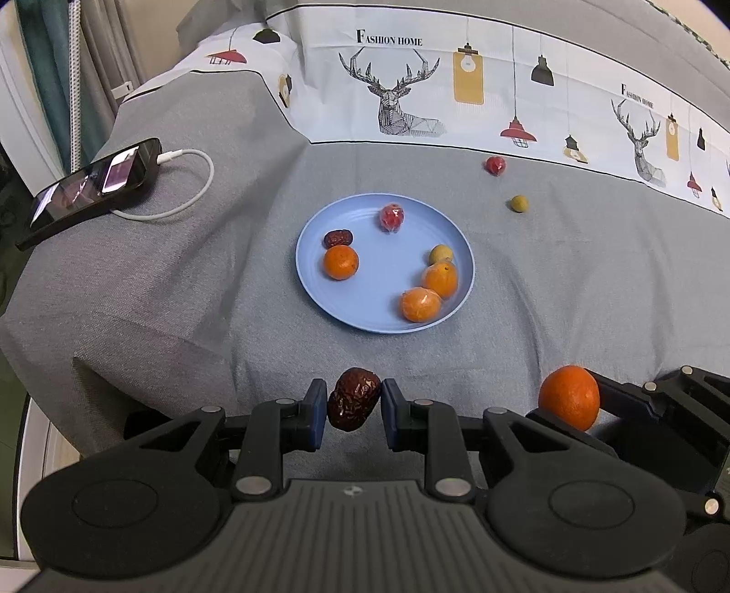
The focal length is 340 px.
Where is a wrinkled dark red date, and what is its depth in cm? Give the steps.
Location: (354, 398)
Opposite edges: (337, 429), (368, 370)
Apparent span = √((368 - 337)² + (429 - 370)²) = 67 px
True span ≈ 2.9 cm
Depth = focal length × true span / apparent span = 340 × 2.9 / 67 = 14.7 cm
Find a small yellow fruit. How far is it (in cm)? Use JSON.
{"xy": [519, 203], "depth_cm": 44.6}
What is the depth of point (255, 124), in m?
0.362
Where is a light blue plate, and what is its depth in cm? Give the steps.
Location: (378, 315)
Opposite edges: (295, 257), (474, 269)
Apparent span = √((474 - 295)² + (269 - 257)²) = 179 px
True span ≈ 19.9 cm
Depth = focal length × true span / apparent span = 340 × 19.9 / 179 = 37.8 cm
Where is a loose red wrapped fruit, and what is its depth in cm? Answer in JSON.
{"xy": [495, 164], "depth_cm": 48.2}
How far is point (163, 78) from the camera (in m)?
0.354
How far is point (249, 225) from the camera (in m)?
0.347
